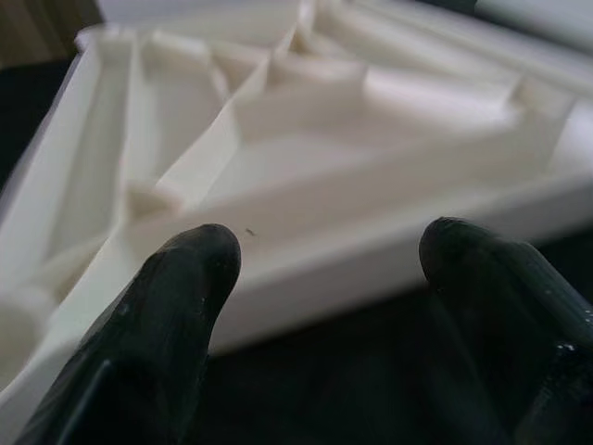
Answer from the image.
Estimate depth: the point at 253,149.
Around 248 mm
If I'm looking through this camera, how far away is the point at 514,253?
Around 71 mm
Estimate, in the real 3D scene, the distance from the point at 489,387 to the point at 501,237.
Around 30 mm
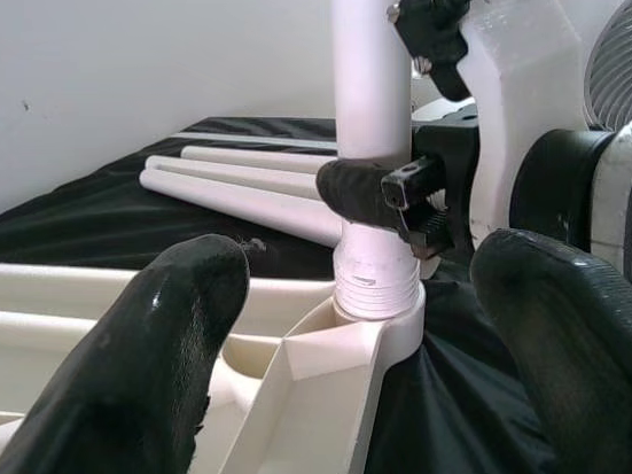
Estimate depth: the point at 594,234.
Around 129 mm
If I'm looking through this camera, how far away is the point at 234,310?
Around 95 mm
Estimate, in the real 3D scene, the distance from the point at 275,262 to the point at 465,212.
Around 221 mm
